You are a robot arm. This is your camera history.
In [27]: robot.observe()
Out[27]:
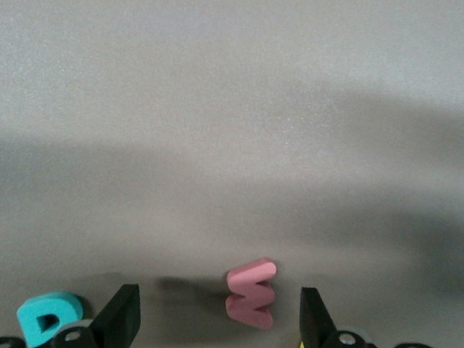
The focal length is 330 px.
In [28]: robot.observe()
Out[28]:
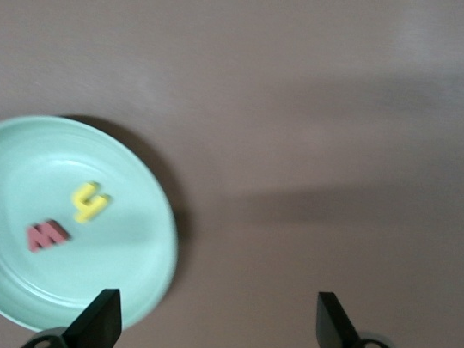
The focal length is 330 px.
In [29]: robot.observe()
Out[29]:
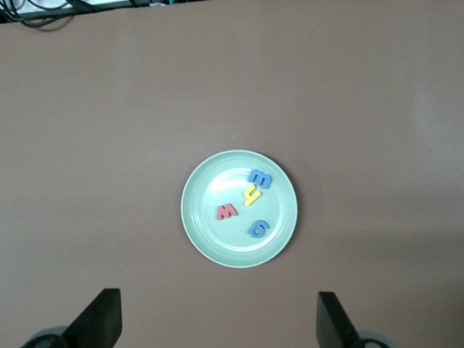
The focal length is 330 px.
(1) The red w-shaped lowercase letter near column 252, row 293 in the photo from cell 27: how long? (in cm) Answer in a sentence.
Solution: Measured along its longest side, the red w-shaped lowercase letter near column 252, row 293 in the photo from cell 27 is about 3.2cm.
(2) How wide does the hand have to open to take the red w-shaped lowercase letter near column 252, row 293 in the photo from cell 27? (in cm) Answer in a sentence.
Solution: From the image, the width of the red w-shaped lowercase letter near column 252, row 293 in the photo from cell 27 is estimated at 2.2cm.
